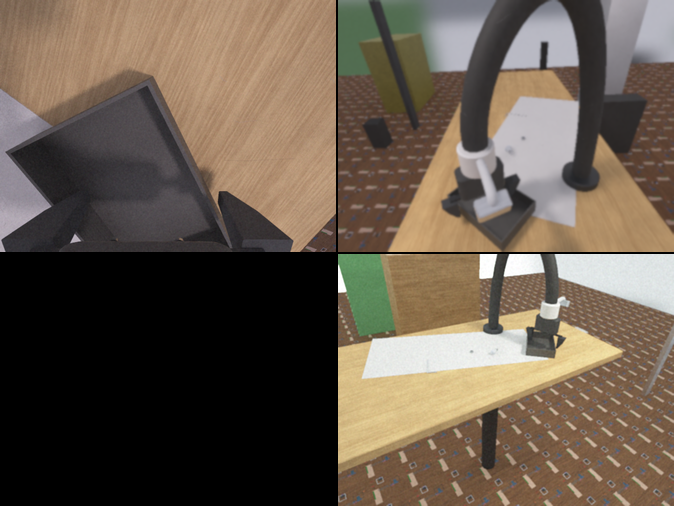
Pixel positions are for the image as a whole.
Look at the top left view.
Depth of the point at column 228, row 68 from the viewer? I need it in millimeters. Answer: 138 mm
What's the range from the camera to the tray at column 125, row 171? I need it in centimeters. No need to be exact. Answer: 16 cm
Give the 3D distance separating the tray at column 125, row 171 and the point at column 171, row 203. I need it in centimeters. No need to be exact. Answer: 5 cm
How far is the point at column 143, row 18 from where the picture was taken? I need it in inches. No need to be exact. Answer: 5 in
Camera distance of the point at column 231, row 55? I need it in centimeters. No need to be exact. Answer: 14 cm
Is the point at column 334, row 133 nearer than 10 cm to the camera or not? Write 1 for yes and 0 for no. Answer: 0
